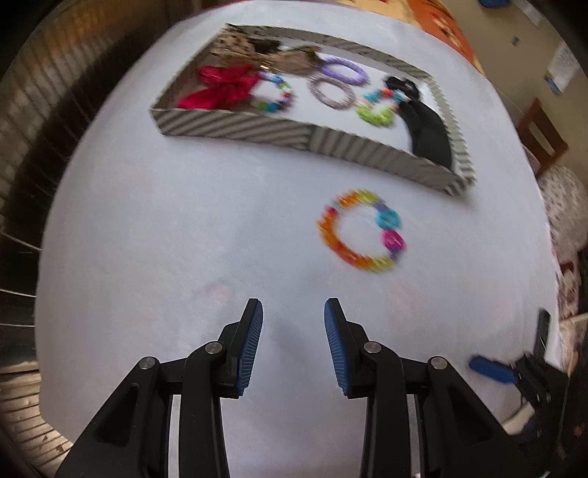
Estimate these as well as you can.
the camera and point <355, 360> more than 4 cm apart? Return a boolean.
true
What is the distance between the camera and point <438, 80>?
around 28.0 cm
Depth of point <393, 300> from the viewer?
around 16.8 cm
dist point <292, 67> to point <438, 80>?
around 30.8 cm
